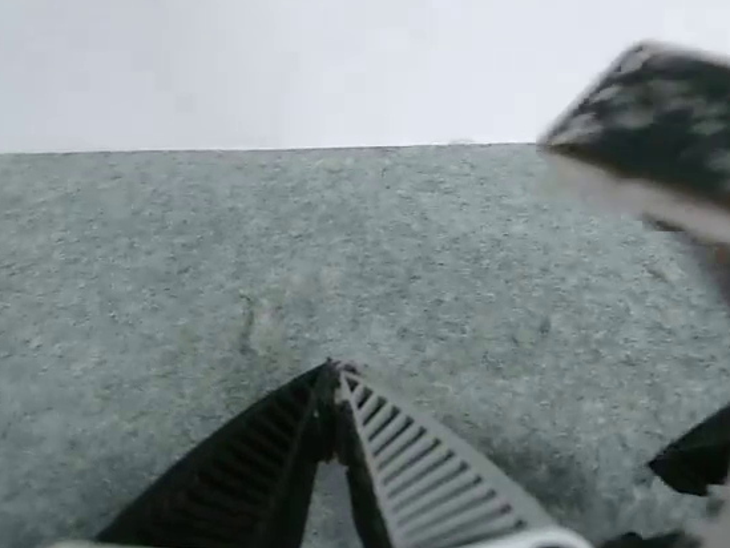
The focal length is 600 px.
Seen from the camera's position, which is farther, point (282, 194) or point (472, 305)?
point (282, 194)

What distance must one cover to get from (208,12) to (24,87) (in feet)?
0.508

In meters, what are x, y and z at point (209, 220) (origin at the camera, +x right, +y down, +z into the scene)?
(-0.100, -0.034, 0.386)

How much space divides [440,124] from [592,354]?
23.1cm

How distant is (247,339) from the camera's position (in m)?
0.294

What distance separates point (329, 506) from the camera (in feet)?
0.723

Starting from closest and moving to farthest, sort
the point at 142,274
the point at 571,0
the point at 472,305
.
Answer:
the point at 472,305 < the point at 142,274 < the point at 571,0

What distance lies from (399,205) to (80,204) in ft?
0.713

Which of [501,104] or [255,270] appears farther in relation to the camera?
[501,104]

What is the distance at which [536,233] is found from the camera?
1.160ft

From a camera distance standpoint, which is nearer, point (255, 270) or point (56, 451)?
point (56, 451)

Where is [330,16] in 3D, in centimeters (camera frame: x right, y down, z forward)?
(-2.3, -17.0, 40.3)

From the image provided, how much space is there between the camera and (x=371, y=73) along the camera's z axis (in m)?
0.426

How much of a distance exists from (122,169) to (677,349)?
383 mm

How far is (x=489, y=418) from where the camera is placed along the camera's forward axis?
0.812 ft

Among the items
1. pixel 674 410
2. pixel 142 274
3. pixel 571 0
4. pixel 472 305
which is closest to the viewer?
pixel 674 410

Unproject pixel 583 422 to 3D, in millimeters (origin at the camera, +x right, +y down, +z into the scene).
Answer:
(89, 60, 244)

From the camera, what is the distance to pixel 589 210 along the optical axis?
0.370 m

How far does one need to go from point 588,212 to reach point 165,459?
0.276 metres

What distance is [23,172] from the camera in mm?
455

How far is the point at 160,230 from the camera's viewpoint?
1.246 ft

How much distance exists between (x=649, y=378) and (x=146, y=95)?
380 millimetres

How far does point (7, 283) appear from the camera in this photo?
1.132 feet
